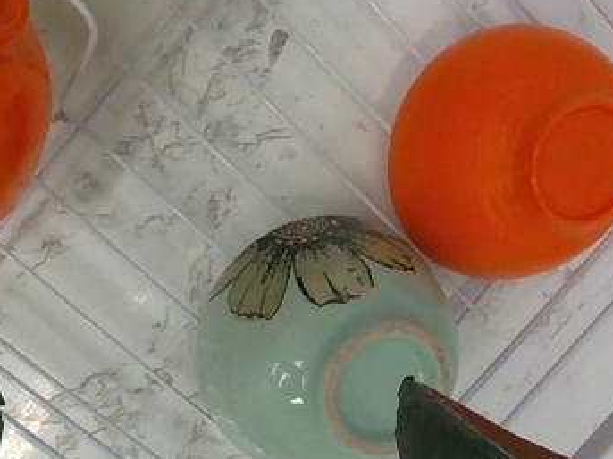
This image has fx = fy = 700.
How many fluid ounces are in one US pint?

16 US fluid ounces

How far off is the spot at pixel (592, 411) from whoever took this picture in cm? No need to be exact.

39 cm.

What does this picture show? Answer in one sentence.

It shows a close view from above of upturned bowls, one pale green with a flower and one orange, on a white wire rack.

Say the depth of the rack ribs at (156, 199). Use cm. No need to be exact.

32 cm.

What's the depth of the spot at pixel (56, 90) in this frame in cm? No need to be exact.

30 cm.

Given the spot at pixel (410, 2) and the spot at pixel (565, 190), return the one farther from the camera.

The spot at pixel (410, 2).

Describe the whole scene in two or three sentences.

A pale green bowl with a flower design and a bright orange bowl sit upside down on a white wire rack. Another orange item is partly visible at the left edge, and a dark and reddish object pokes in at the bottom right. Beneath the rack is a white surface with grey, marble-like markings.

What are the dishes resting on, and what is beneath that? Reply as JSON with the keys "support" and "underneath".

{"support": "white wire rack", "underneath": "white surface with grey marble-like markings"}

